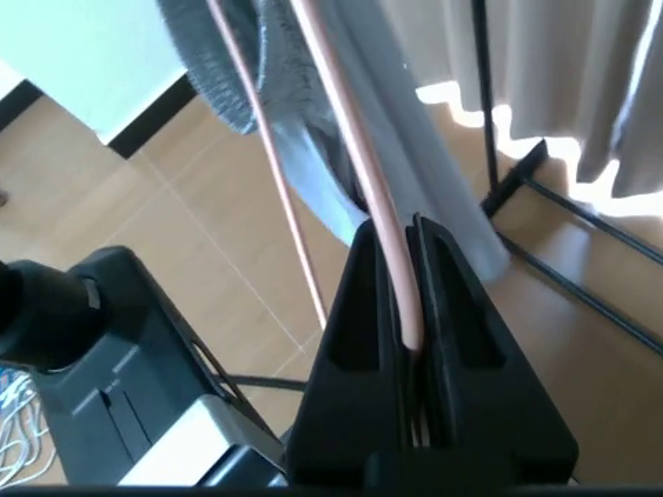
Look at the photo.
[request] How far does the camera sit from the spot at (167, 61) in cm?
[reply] 179.4 cm
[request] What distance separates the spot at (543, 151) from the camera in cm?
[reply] 97.5 cm
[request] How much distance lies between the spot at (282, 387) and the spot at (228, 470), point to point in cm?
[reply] 84.1 cm
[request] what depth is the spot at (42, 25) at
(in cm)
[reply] 147.8 cm
